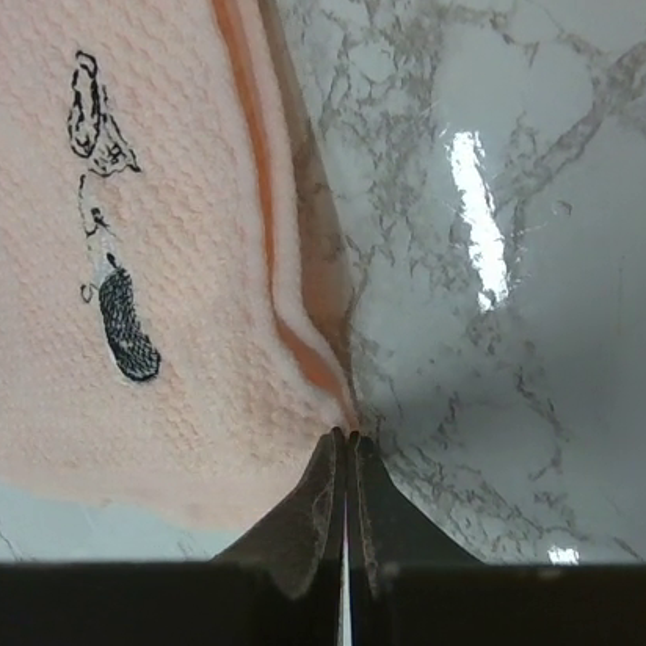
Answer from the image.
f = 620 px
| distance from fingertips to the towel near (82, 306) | 3.8 inches. |
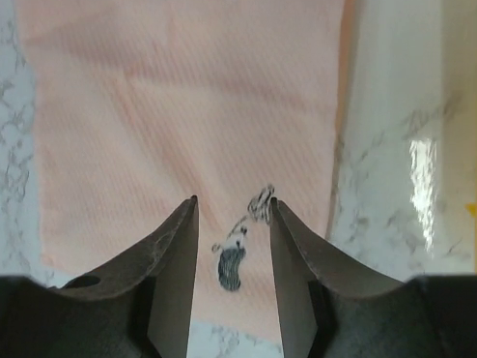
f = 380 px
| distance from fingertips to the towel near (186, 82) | 5.9 inches. |
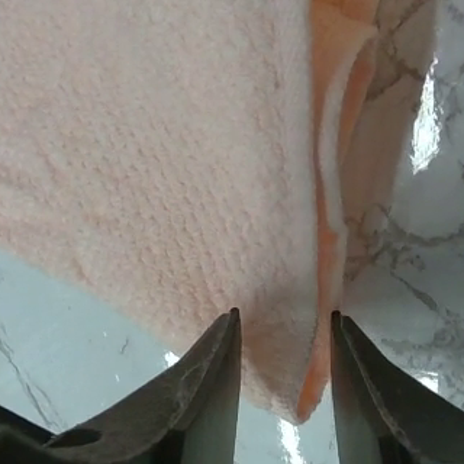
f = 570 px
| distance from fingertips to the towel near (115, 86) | 3.3 inches. |
